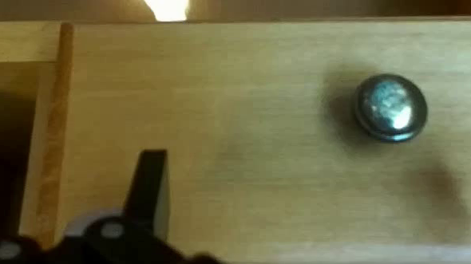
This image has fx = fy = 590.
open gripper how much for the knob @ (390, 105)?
I'd estimate 0.021 meters.
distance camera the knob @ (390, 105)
The knob @ (390, 105) sits about 0.172 meters away.
